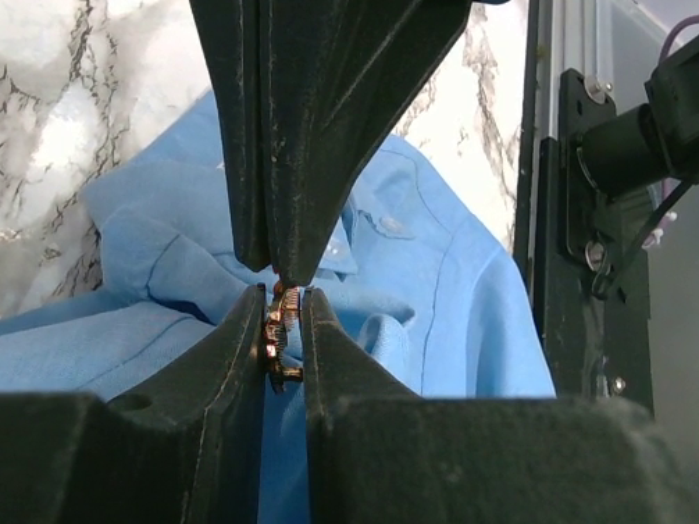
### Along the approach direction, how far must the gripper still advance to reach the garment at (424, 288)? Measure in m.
0.104 meters

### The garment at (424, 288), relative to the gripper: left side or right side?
right

